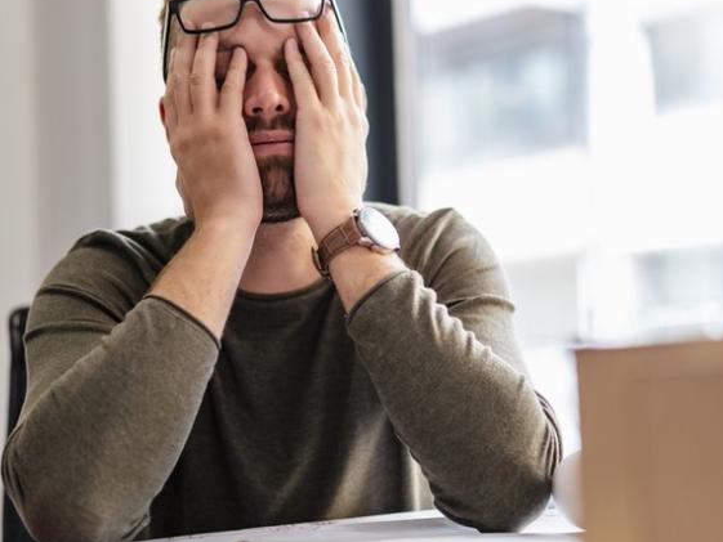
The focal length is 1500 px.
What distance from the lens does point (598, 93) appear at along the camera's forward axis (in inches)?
176

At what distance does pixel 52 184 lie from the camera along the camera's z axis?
2.80m

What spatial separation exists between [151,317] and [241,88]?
1.12ft

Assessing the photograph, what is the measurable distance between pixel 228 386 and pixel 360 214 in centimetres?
25

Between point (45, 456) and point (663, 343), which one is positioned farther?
point (45, 456)

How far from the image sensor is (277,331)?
1.58 meters

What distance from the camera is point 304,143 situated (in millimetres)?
1548

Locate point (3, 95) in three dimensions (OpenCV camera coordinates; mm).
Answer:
(-695, -340, 2926)

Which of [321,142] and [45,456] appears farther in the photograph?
[321,142]

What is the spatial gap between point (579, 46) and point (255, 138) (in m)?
2.43

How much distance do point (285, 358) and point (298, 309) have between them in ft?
0.17

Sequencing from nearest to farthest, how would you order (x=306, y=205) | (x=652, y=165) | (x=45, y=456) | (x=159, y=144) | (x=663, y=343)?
(x=663, y=343)
(x=45, y=456)
(x=306, y=205)
(x=159, y=144)
(x=652, y=165)

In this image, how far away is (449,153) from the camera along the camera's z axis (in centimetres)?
333

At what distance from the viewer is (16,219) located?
291 centimetres

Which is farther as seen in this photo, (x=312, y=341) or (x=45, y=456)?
(x=312, y=341)

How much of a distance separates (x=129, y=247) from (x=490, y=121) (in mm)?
4907

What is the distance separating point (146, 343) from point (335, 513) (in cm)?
36

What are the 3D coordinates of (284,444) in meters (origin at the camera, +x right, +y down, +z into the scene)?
(-0.08, 0.18, 1.57)

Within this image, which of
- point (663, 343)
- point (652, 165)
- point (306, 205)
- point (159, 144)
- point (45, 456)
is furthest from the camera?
point (652, 165)

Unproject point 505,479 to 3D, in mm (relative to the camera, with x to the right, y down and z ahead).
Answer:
(124, 179, 1279)

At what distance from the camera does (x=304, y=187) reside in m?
1.52

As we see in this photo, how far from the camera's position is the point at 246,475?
1559 millimetres

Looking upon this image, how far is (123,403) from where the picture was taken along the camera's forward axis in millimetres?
1266
